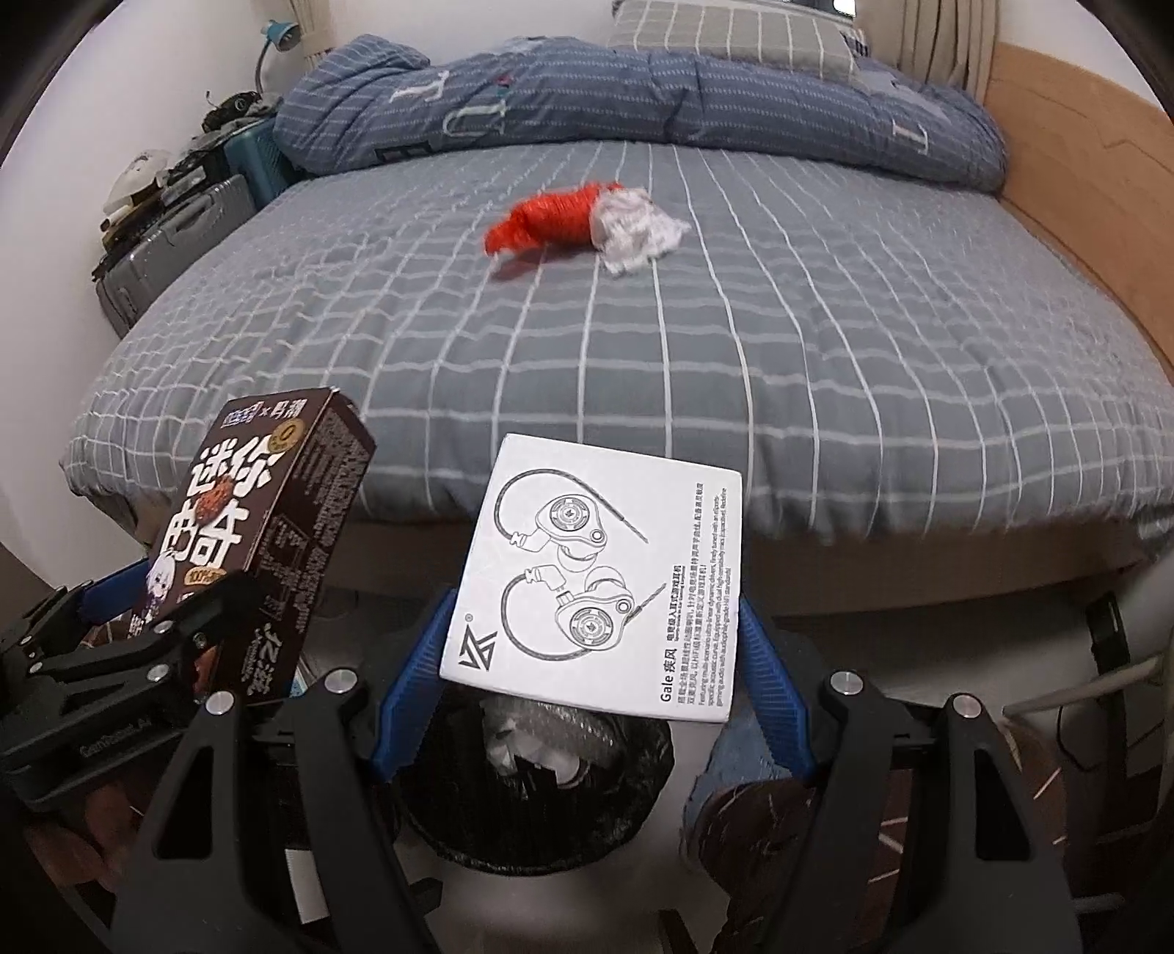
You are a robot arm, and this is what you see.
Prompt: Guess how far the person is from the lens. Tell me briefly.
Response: Somewhere near 484 millimeters.

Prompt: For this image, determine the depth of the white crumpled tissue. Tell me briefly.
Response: 349 millimeters.

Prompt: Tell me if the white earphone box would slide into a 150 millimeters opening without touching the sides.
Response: Yes.

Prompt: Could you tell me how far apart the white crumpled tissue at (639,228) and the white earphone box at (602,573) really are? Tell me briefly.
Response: Approximately 341 millimeters.

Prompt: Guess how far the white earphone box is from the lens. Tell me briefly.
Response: The depth is 107 millimeters.

